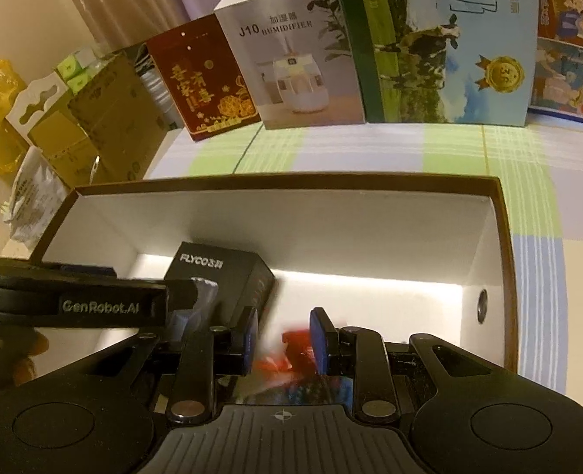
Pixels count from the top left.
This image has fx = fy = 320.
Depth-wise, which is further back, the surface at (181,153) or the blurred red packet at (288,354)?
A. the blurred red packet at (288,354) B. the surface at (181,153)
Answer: B. the surface at (181,153)
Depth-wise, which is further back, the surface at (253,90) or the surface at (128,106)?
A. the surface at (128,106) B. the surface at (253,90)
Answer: A. the surface at (128,106)
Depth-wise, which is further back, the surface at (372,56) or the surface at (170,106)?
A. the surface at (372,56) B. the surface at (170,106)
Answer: B. the surface at (170,106)
